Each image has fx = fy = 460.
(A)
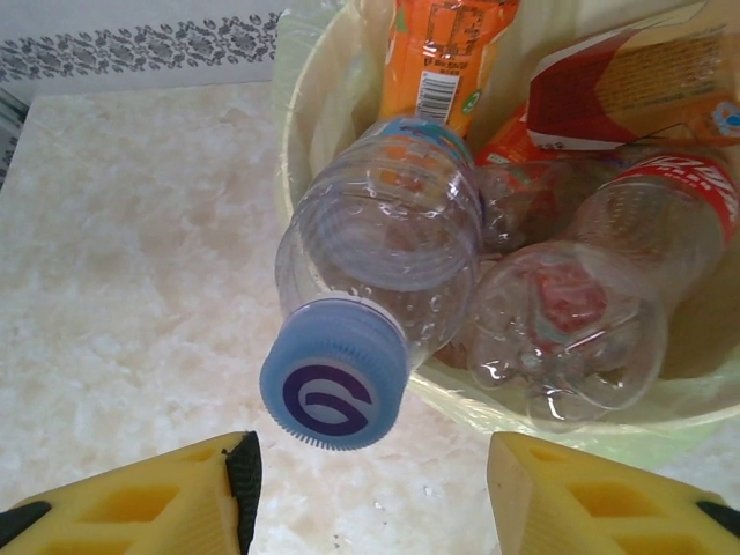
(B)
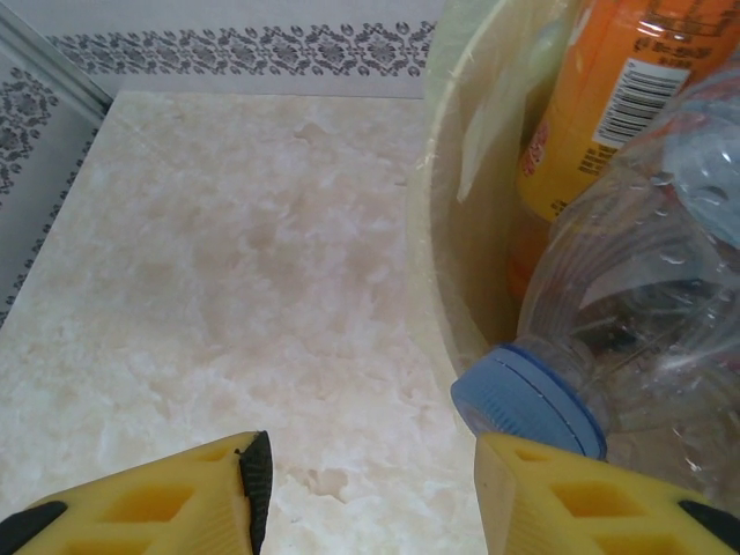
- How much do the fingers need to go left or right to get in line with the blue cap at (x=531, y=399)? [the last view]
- 3.1 centimetres to the right
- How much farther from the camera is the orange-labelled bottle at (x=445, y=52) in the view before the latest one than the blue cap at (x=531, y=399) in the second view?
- 13.2 centimetres
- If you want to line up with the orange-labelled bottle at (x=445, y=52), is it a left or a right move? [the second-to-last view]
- Right
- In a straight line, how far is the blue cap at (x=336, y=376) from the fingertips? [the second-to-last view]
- 1.8 centimetres
